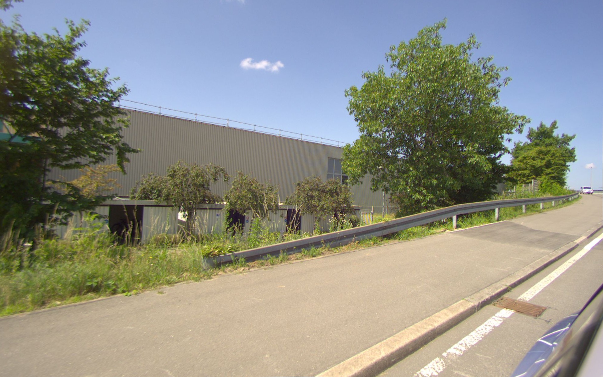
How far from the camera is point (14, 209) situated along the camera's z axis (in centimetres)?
509

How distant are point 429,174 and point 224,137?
19802 millimetres

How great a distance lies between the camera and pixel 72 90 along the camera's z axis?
20.7ft

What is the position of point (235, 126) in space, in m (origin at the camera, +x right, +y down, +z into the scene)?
(-6.08, -5.57, 30.73)

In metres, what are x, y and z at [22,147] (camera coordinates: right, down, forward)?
(-4.54, -0.60, 5.14)

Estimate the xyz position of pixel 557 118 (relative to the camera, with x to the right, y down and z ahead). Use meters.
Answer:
(36.66, -8.99, 43.89)

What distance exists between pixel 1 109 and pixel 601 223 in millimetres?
18290

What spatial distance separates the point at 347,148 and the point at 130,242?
14039 millimetres

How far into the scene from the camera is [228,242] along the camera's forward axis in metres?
20.1

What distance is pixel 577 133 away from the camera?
143 feet

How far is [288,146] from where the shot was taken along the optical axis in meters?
34.4

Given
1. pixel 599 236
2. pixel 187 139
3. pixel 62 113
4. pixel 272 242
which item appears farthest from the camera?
pixel 187 139

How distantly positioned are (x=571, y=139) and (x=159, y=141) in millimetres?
53290

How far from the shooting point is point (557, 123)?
44.0 m

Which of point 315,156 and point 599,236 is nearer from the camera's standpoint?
point 599,236

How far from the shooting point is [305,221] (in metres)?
23.8

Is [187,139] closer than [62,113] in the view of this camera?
No

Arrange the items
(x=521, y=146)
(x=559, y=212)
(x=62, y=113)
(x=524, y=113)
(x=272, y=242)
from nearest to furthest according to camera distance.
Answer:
(x=62, y=113) < (x=524, y=113) < (x=559, y=212) < (x=272, y=242) < (x=521, y=146)

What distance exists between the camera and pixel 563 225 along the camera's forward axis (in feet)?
35.1

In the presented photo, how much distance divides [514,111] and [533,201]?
4558mm

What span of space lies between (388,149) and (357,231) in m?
14.9

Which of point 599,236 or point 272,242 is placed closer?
point 599,236

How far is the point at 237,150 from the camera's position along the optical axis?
30.7m
